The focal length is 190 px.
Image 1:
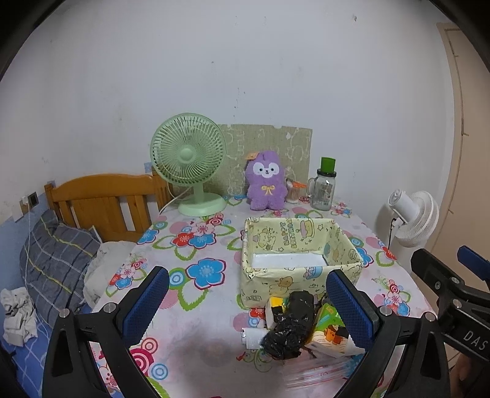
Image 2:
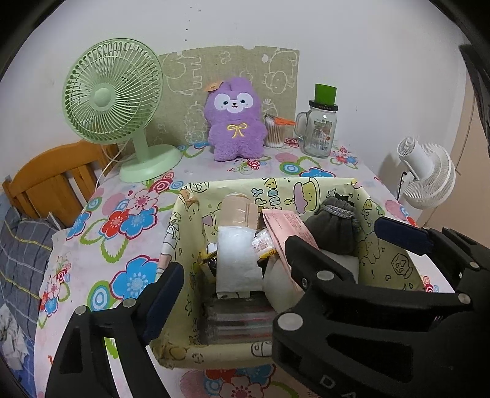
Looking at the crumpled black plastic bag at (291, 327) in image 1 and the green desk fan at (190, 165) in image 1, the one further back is the green desk fan.
